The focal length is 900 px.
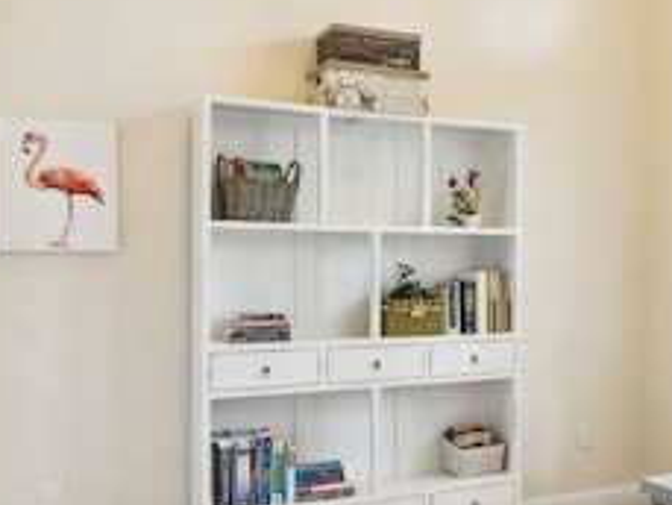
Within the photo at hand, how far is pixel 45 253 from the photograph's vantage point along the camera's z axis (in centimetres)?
381

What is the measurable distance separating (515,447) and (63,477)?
1.82 metres

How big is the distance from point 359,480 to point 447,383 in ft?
1.89

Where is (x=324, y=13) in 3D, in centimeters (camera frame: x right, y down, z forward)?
(-2, -105, 419)

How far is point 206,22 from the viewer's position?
404 cm

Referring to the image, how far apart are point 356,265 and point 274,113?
738 mm

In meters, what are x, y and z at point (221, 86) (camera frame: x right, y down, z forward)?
(-0.43, -0.68, 4.04)

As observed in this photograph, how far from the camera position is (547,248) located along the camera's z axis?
177 inches

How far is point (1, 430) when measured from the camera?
12.4 ft

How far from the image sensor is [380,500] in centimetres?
386

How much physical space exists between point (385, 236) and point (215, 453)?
3.91ft

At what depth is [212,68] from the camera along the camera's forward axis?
13.2 ft

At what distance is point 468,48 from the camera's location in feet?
14.4

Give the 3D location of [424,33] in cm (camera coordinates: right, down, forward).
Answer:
(43, -103, 432)

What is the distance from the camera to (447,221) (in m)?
4.26

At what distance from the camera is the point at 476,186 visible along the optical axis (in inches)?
168

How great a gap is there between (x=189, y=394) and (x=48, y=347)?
21.3 inches

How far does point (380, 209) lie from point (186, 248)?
0.84 metres
